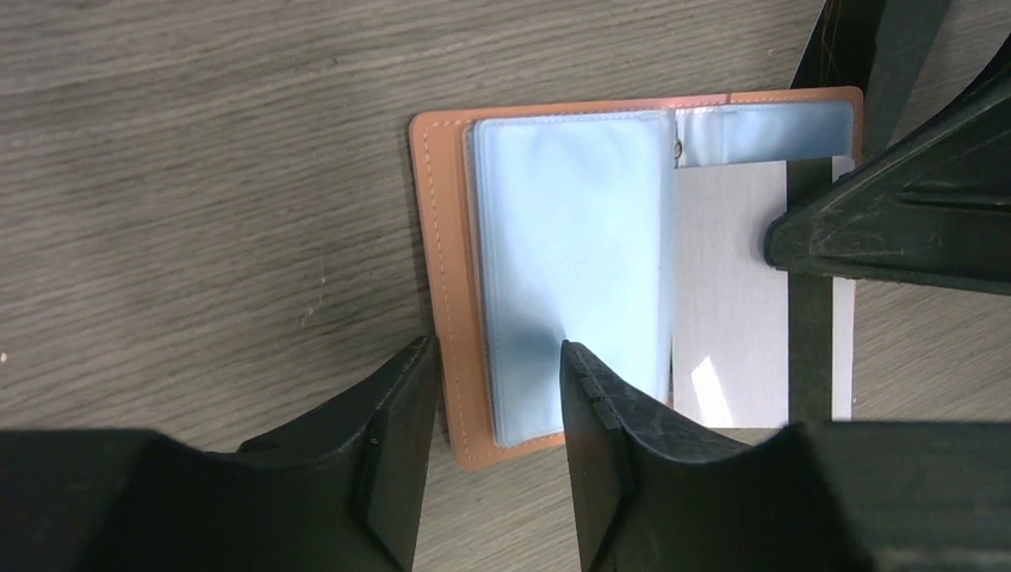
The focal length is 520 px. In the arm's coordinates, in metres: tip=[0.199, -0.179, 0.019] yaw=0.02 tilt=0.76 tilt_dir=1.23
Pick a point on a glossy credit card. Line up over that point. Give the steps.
Glossy credit card: pixel (731, 287)
Spot straight below the gripper: (492, 348)
Error right in the image ≈ 0.077 m
Error up in the image ≈ 0.015 m
Image right, in the arm's axes = (cos(yaw), sin(yaw)) = (cos(0.02), sin(0.02)) = (1.000, 0.020)
Image up, in the arm's axes = (-sin(yaw), cos(yaw)) = (-0.020, 1.000)
Move = error right × image right + error up × image up = 0.077 × (1.000, 0.020) + 0.015 × (-0.020, 1.000) = (0.077, 0.017) m
Goal = tip + move = (0.199, -0.179) + (0.077, 0.017) = (0.276, -0.162) m
Distance to move = √(0.077² + 0.017²) = 0.079 m
Lined up before the move (within 0.02 m)? 0.079 ≥ 0.02, so no
